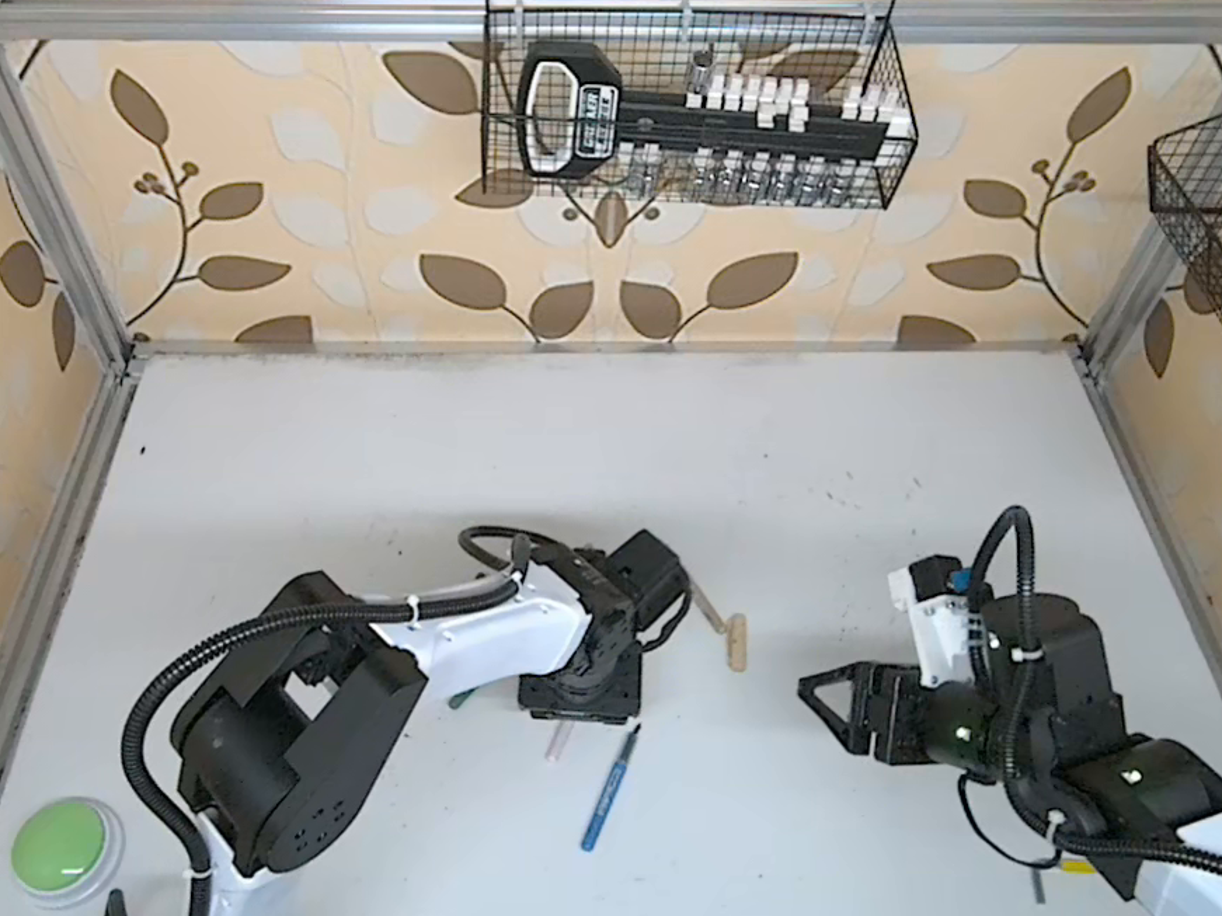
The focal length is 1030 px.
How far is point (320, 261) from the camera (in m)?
1.165
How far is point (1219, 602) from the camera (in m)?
1.058
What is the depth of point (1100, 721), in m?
0.617
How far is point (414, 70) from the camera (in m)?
0.989
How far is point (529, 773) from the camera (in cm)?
90.1
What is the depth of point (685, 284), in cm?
119.9
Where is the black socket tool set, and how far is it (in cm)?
(721, 138), 85.8 cm
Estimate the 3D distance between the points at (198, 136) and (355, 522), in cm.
42.6
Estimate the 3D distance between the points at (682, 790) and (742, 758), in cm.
6.3
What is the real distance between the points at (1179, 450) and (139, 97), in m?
1.169
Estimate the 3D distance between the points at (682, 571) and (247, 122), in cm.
63.0
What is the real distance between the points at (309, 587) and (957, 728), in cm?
43.7
